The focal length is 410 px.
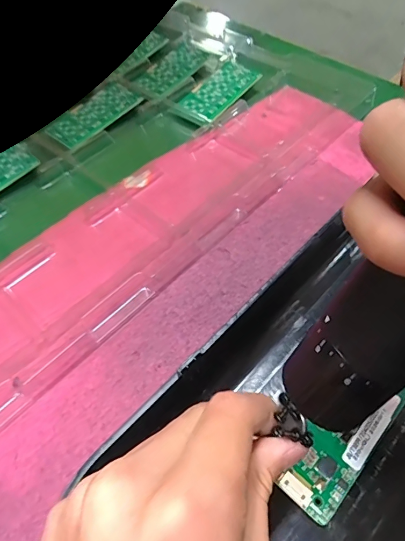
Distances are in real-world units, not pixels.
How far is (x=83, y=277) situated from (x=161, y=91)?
25.0 cm

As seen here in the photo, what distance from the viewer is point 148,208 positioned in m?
0.34

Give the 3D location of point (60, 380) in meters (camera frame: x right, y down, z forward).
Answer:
(-0.087, 0.067, 0.253)

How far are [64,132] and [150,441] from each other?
0.35 m

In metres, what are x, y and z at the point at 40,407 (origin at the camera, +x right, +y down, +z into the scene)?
(-0.095, 0.080, 0.243)

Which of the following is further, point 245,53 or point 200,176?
point 245,53

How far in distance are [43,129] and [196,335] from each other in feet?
0.89

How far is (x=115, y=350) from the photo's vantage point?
0.26m

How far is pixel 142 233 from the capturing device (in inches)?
12.61

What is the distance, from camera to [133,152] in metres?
0.40

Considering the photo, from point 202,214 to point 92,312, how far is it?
0.12m

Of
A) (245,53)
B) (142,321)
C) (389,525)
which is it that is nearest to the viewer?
(389,525)

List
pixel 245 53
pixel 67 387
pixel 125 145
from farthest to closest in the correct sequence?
pixel 245 53 → pixel 125 145 → pixel 67 387

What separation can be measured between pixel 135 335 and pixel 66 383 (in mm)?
50

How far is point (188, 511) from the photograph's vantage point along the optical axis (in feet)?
0.34

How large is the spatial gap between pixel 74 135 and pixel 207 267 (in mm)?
203

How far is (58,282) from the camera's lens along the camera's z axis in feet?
0.97

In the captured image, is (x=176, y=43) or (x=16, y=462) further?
(x=176, y=43)

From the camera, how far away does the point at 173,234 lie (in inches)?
12.52

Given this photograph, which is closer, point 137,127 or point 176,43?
point 137,127

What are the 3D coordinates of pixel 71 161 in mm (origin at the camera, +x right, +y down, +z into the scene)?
(-114, -95, 361)

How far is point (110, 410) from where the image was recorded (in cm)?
24.3

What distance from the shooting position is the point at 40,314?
0.28 m
